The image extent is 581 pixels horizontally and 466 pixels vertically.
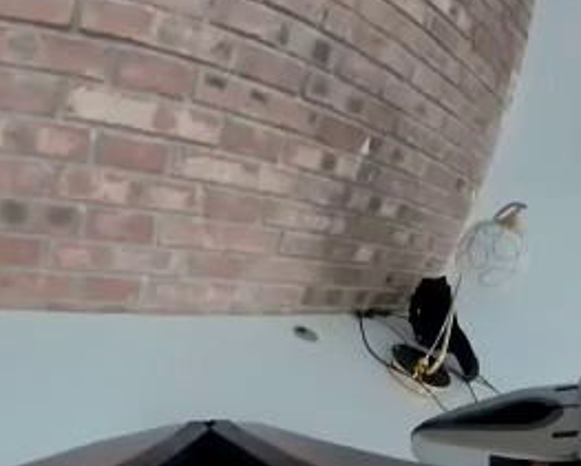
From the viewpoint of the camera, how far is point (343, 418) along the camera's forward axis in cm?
49.2

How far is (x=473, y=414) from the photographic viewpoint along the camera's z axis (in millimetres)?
191

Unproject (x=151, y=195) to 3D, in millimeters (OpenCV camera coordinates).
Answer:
(-208, -60, 475)

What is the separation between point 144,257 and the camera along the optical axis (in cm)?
50.6

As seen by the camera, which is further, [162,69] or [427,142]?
[427,142]

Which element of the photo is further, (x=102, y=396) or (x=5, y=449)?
(x=102, y=396)

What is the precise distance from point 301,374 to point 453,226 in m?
0.68

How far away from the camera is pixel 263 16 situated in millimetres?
466

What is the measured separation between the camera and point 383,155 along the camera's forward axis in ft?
2.33

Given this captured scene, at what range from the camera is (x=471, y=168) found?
926mm

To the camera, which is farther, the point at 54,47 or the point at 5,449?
the point at 54,47

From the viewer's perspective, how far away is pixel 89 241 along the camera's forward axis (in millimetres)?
444

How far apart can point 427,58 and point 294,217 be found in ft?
1.46

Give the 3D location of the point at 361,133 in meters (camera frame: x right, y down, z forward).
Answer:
(0.140, -0.193, 0.658)

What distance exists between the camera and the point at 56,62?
13.19 inches

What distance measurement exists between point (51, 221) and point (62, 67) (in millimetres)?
219

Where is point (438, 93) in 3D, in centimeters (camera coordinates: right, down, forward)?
(34.1, -31.2, 73.8)

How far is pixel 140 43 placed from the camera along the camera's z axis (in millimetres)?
387

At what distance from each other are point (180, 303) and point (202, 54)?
0.42 meters

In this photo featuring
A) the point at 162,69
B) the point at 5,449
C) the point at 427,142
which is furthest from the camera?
the point at 427,142

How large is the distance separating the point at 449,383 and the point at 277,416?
431mm

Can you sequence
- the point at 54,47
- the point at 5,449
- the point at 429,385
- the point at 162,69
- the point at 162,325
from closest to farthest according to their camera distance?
the point at 5,449
the point at 54,47
the point at 162,69
the point at 162,325
the point at 429,385

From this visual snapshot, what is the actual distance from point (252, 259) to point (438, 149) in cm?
53.1
